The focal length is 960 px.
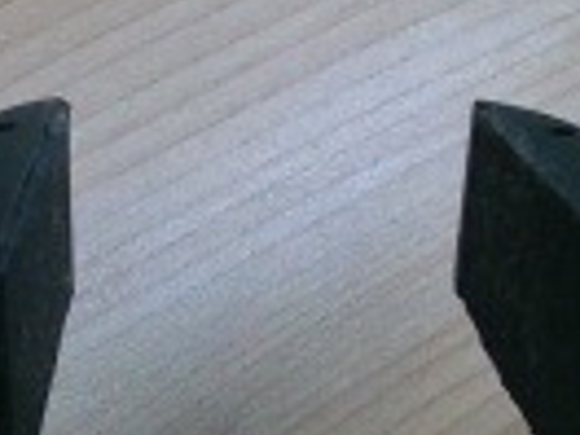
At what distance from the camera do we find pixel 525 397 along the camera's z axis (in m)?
0.095

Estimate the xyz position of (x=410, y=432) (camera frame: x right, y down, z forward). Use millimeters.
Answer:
(17, 31, 144)

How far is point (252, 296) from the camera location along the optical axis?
0.151m

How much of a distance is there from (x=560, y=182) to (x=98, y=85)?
9.9cm

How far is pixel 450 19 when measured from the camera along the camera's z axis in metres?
0.182

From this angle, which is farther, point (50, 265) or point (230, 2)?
point (230, 2)

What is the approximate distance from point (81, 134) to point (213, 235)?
1.16 inches

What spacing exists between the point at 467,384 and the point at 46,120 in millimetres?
81

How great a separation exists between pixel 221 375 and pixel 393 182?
4.5 cm

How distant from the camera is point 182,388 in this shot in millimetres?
143

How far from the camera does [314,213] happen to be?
0.522ft

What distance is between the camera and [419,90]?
0.569 feet

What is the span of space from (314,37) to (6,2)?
0.190ft

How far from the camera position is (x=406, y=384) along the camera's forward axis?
14.8 centimetres

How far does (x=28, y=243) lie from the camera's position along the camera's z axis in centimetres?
8.1

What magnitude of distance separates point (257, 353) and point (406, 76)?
0.060 metres

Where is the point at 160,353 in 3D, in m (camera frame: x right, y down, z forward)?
(-0.020, 0.020, 0.145)

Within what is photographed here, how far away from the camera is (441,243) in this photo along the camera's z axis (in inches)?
6.28

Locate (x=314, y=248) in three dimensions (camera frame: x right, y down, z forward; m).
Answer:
(0.003, 0.005, 0.156)
